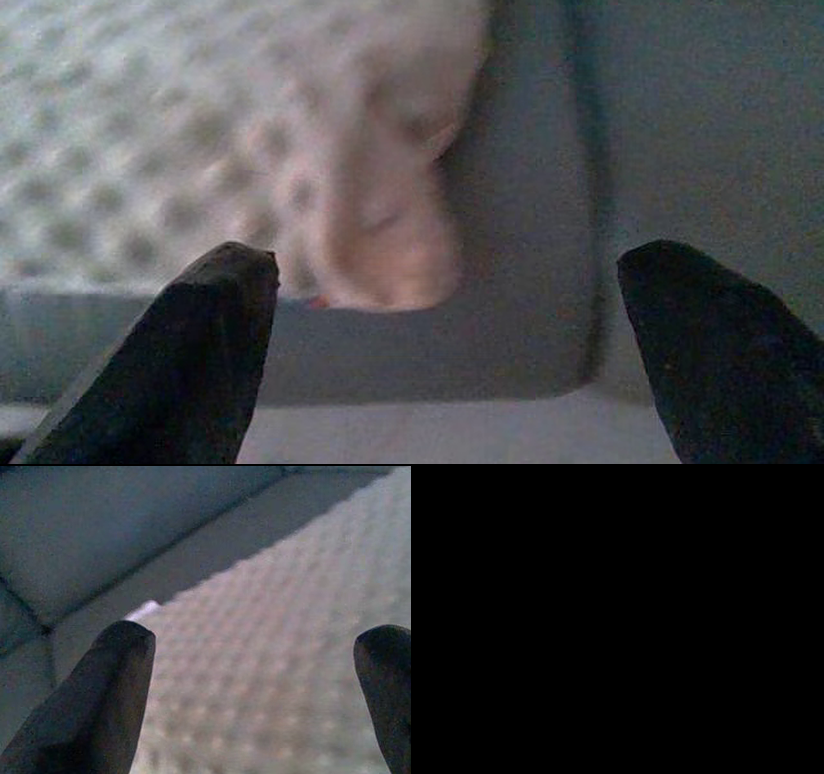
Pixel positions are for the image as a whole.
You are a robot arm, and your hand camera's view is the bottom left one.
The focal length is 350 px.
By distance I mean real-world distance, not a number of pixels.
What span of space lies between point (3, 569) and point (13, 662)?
0.156m

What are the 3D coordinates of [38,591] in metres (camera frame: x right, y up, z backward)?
(-0.270, 0.045, -0.583)

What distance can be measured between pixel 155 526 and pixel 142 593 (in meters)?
0.135

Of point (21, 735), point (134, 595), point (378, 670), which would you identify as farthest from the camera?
point (134, 595)

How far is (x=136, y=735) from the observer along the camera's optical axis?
0.087 metres

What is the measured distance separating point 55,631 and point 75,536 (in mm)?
154

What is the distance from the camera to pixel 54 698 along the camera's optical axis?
6.7 centimetres

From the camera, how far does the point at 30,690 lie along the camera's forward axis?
0.460 meters

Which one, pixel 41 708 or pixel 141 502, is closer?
pixel 41 708

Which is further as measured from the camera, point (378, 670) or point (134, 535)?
point (134, 535)

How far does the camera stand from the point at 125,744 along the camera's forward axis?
7.7 cm

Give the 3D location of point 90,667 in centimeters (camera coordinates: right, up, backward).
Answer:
(-2.4, -1.0, -7.5)

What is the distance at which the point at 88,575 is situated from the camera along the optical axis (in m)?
0.581

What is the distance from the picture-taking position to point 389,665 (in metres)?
0.079

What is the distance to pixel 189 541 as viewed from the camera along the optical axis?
0.583 m

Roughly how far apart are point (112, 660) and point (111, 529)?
1.756 feet

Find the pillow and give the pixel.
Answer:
[314,677]

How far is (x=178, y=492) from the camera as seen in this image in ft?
1.922
